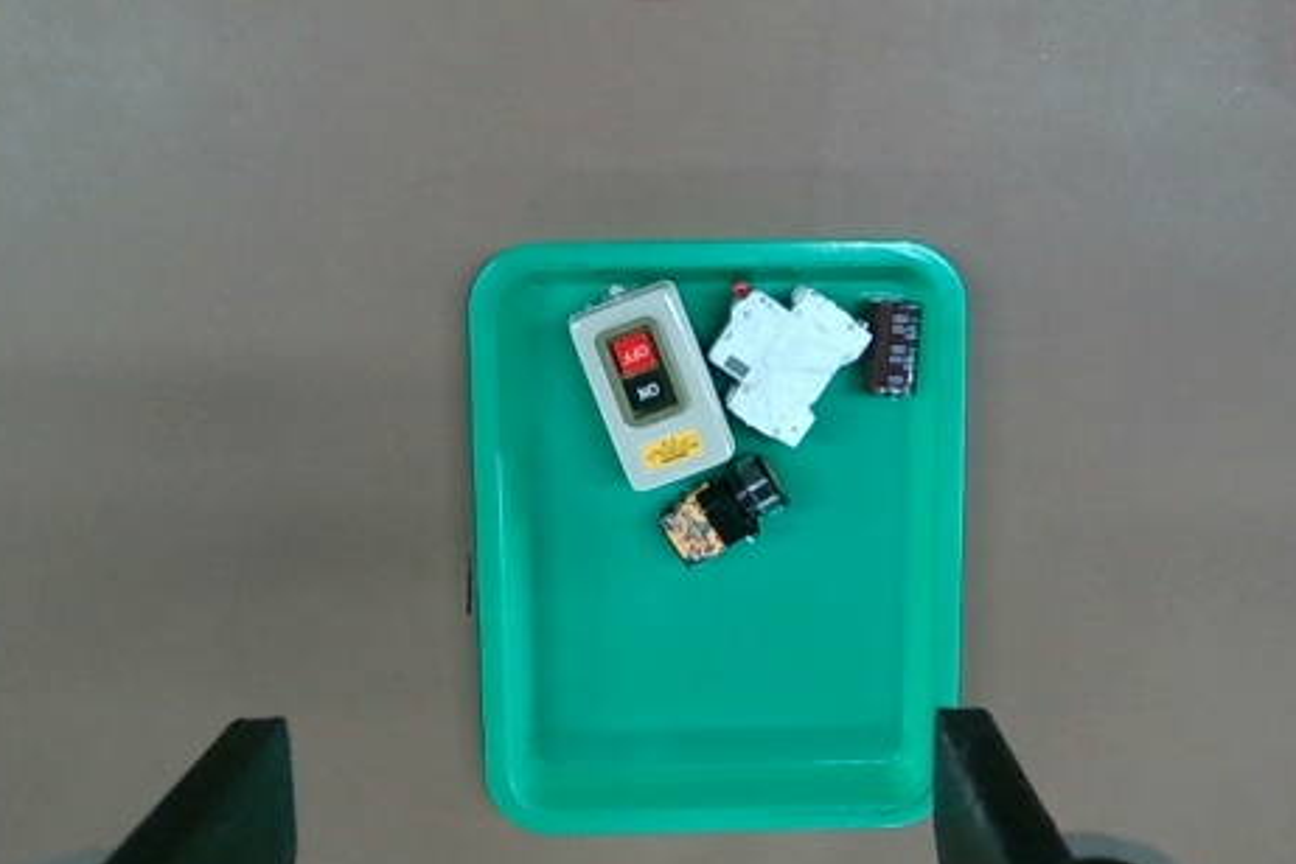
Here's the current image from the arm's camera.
In this picture, how far from the camera is the green tray at pixel (756, 688), in cm? 62.7 centimetres
Not the length, the width: how wide is the green tray at pixel (756, 688), in cm? 26.4 centimetres
